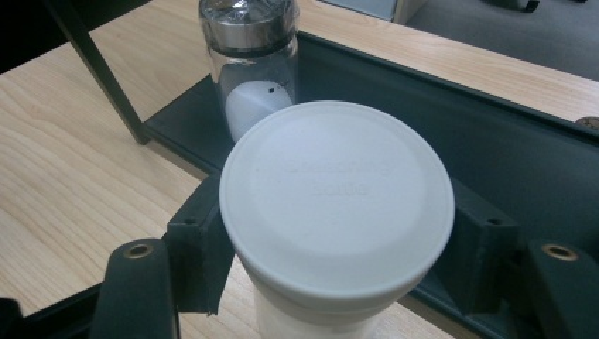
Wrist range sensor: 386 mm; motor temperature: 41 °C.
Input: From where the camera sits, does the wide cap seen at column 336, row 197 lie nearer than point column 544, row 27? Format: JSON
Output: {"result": true}
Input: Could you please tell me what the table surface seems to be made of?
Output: It seems to be made of light-coloured wood or a wood-effect laminate.
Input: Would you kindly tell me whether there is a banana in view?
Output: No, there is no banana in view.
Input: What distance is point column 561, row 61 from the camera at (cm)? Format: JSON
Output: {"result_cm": 149.3}
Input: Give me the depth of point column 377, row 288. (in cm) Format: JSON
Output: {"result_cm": 6.5}
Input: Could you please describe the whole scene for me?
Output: A container with a round white lid is held between two dark gripper fingers above a light wood-grain surface. Behind it, a clear shaker with a metallic top and white contents stands by a dark tray or shelf. A patch of grey floor is visible in the upper right.
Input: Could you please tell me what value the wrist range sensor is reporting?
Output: The wrist range sensor is reporting 386 mm.
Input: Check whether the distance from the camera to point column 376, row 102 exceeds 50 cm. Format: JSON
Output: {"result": false}
